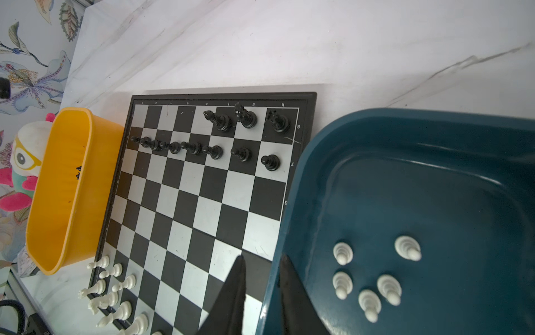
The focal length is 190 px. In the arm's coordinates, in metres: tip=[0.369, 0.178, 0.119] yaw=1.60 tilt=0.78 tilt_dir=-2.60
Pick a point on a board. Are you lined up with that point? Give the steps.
Board: pixel (196, 210)
Where the gripper would land if lowered vertically: (285, 245)
Gap right in the image: about -0.127 m
Gap up in the image: about 0.018 m
Image right, in the arm's axes = (cos(yaw), sin(yaw)) = (cos(1.60), sin(1.60)) = (-0.029, 1.000)
Image up, in the arm's axes = (-sin(yaw), cos(yaw)) = (-1.000, -0.029)
Move = gap right * image right + gap up * image up = -0.127 * (-0.029, 1.000) + 0.018 * (-1.000, -0.029) = (-0.014, -0.128) m
Target = tip + move = (0.369, 0.178) + (-0.014, -0.128) = (0.355, 0.050) m
Distance to move = sqrt((-0.014)^2 + (-0.128)^2) = 0.129 m
Lined up (within 0.02 m)? 0.129 >= 0.02, so no
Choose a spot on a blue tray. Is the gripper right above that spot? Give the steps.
Blue tray: pixel (432, 176)
Where the gripper would land if lowered vertically: (285, 245)
Gap right in the image: about 0.104 m
Gap up in the image: about 0.046 m
Image right, in the arm's axes = (cos(yaw), sin(yaw)) = (cos(1.60), sin(1.60)) = (-0.029, 1.000)
Image up, in the arm's axes = (-sin(yaw), cos(yaw)) = (-1.000, -0.029)
Move = gap right * image right + gap up * image up = 0.104 * (-0.029, 1.000) + 0.046 * (-1.000, -0.029) = (-0.049, 0.103) m
Target = tip + move = (0.369, 0.178) + (-0.049, 0.103) = (0.320, 0.281) m
Distance to move = sqrt((-0.049)^2 + 0.103^2) = 0.114 m
Lined up (within 0.02 m)? 0.114 >= 0.02, so no
